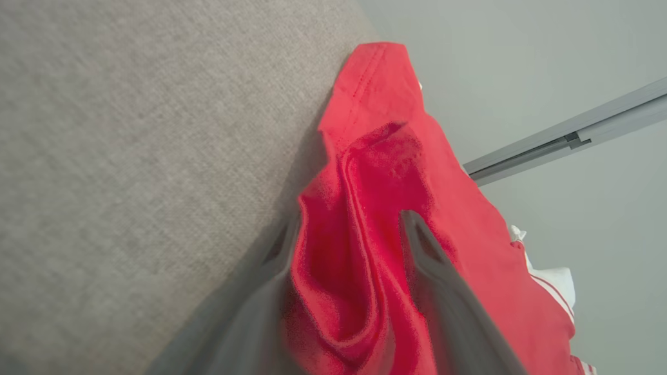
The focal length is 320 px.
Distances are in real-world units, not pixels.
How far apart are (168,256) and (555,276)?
0.395 m

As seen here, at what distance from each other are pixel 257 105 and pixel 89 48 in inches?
2.05

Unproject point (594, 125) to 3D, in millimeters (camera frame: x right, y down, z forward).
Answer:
(463, -110, 520)

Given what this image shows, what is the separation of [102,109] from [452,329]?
10.2 cm

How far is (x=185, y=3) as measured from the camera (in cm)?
11.9

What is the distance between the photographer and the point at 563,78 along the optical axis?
19.41 inches

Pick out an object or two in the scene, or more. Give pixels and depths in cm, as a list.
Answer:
- red cloth (370,163): 14.3 cm

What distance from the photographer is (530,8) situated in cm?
45.3

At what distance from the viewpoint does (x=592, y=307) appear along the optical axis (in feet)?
2.400

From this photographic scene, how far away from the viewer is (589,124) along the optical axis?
0.520 metres

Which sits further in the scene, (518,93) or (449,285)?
(518,93)

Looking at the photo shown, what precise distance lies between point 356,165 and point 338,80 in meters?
0.058

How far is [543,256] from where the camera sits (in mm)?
702

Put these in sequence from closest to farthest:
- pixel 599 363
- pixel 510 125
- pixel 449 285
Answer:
pixel 449 285, pixel 510 125, pixel 599 363

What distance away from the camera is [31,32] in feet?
0.262

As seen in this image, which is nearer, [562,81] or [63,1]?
[63,1]

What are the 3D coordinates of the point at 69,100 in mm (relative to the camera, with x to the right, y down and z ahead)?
(-65, -21, 80)

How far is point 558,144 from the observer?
1.843 ft
